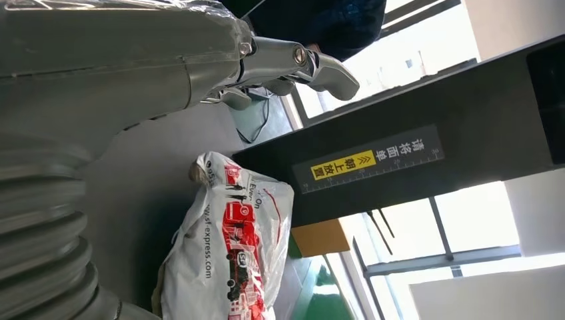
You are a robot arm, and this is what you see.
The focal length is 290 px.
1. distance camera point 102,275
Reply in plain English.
The z-distance from the camera to point 102,275 is 9.5 in.
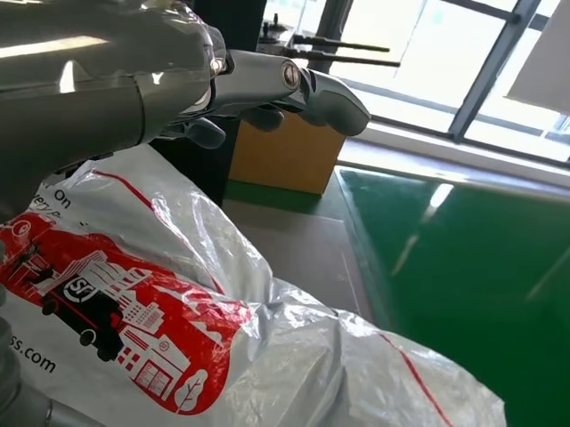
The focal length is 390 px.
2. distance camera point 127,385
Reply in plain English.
The z-distance from the camera to point 127,385 is 5.9 in.
